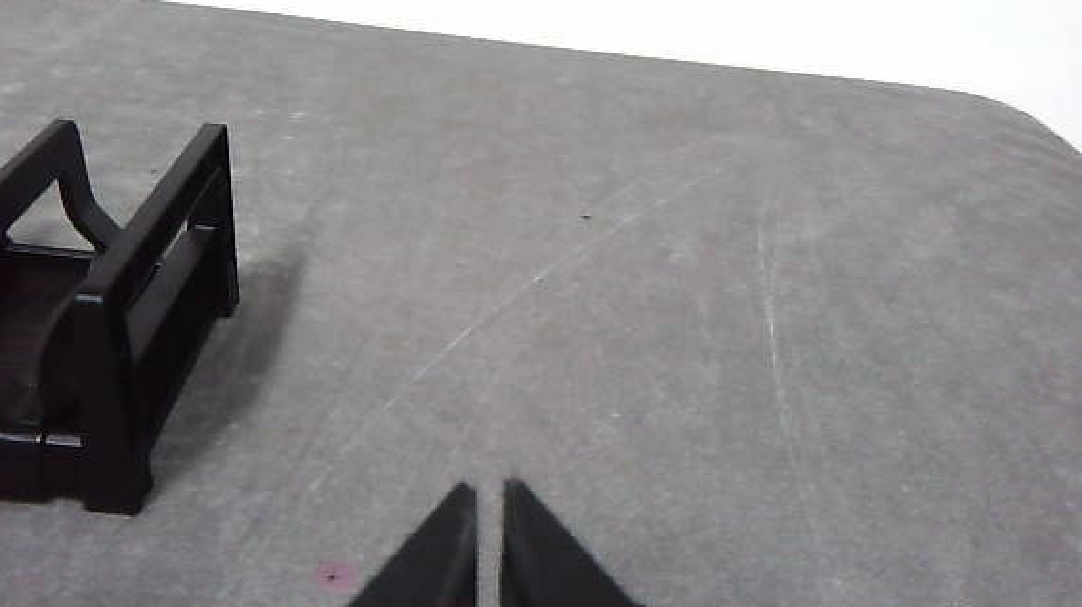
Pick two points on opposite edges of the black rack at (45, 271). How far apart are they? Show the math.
Real size ≈ 12.9 cm
Edges: (30, 499), (55, 122)
Apparent size = √((55 - 30)² + (499 - 122)²) = 378 px
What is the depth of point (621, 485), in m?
0.293
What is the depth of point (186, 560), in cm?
24.9
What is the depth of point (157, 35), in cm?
61.2
